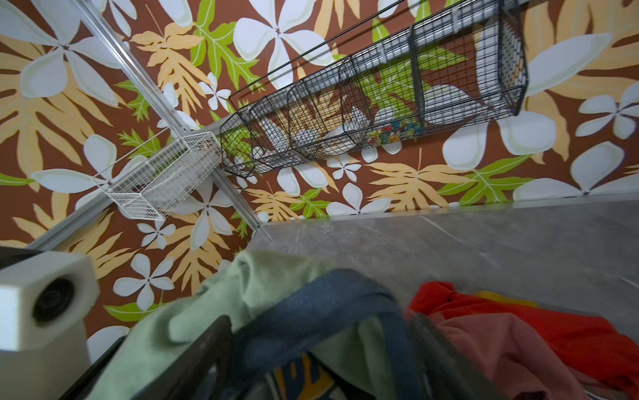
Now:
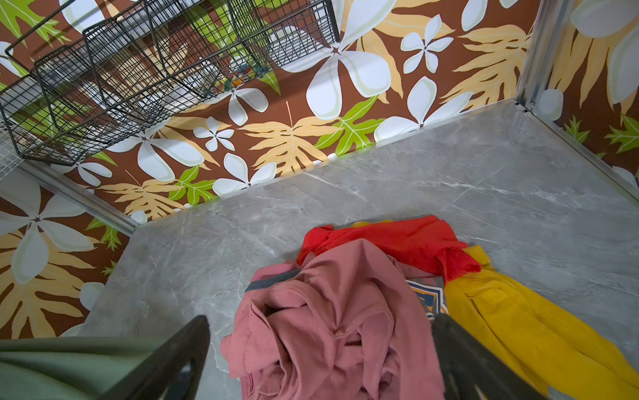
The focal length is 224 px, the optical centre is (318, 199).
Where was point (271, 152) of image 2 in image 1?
[389, 189]
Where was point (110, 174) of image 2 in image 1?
[255, 182]
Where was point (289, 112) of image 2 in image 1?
[420, 157]
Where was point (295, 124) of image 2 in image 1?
[422, 169]
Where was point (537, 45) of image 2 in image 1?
out of view
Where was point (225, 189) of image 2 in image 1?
[336, 211]
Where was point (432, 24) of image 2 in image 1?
[635, 87]
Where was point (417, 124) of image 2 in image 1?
[580, 191]
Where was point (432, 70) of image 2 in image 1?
[622, 136]
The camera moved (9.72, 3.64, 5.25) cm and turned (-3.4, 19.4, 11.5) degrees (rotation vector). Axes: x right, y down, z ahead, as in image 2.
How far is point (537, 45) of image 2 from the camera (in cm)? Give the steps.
Match in image 1: out of view, so can't triangulate
Estimated depth ≈ 43.2 cm
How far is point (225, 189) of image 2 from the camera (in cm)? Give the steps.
Match in image 1: (336, 211)
Lens distortion: small
With the camera's turn undone = (336, 211) rotated by (3.4, -19.4, -11.5) degrees = (260, 202)
Shift in x = 260 − 225 = 35 px
Pixels from centre = 260 − 318 = -58 px
Depth = (focal length × move right − pixels from centre × move ahead) / shift = (224 × 9.72 − (-58) × 5.25) / 35 = (2177.28 − (-304.5)) / 35 = 2481.78 / 35 = 70.9 cm
